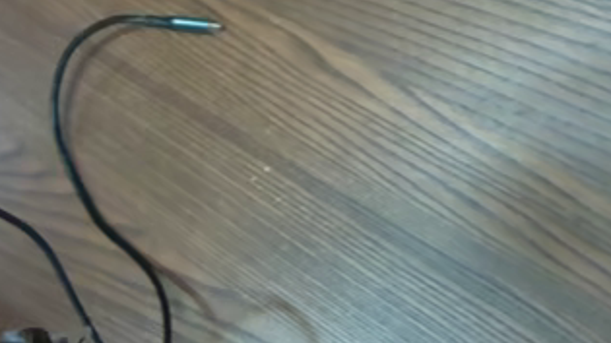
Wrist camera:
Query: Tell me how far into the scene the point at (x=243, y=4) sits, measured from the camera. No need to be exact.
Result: Around 0.39 metres
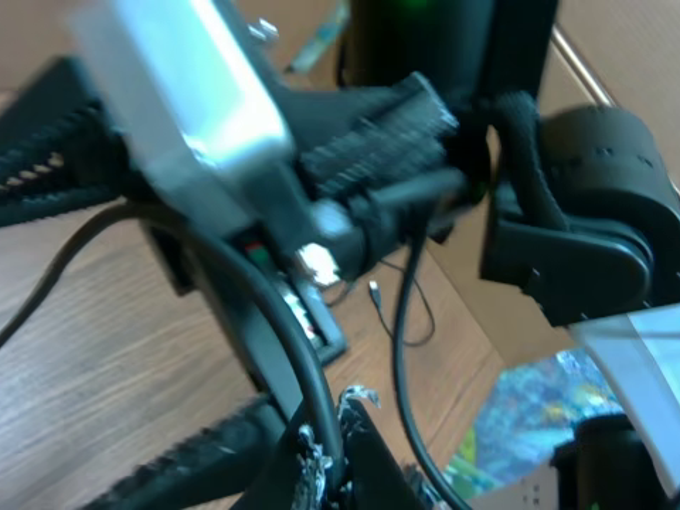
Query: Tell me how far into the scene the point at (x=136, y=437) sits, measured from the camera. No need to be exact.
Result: Around 0.50 metres
